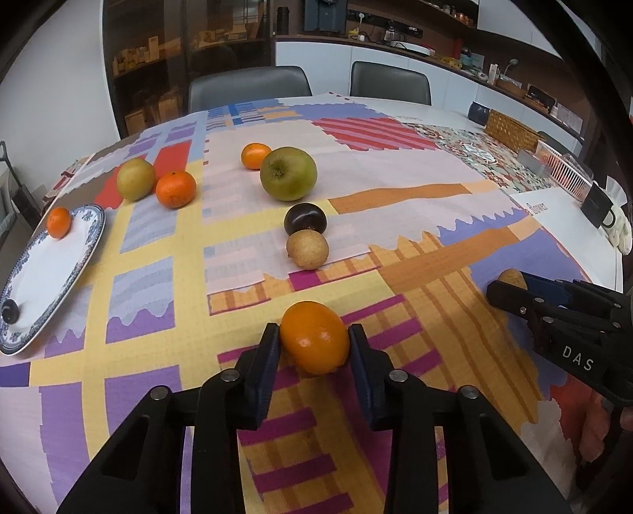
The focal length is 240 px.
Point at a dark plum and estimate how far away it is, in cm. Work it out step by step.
Position in the image: (306, 220)
Edges: (284, 220), (326, 217)
Size in the image = sqrt((326 - 284)^2 + (220 - 217)^2) = 42 px
Physical size ≈ 2.9 cm
Depth = focal length * physical size / size in the image = 240 * 2.9 / 42 = 16.6 cm
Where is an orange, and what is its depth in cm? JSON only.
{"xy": [315, 337], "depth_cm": 10.3}
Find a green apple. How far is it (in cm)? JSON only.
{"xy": [289, 178], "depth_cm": 18.4}
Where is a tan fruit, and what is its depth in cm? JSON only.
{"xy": [307, 250], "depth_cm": 14.8}
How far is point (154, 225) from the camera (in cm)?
19.0
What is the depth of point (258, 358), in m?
0.088
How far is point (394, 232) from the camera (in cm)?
19.1
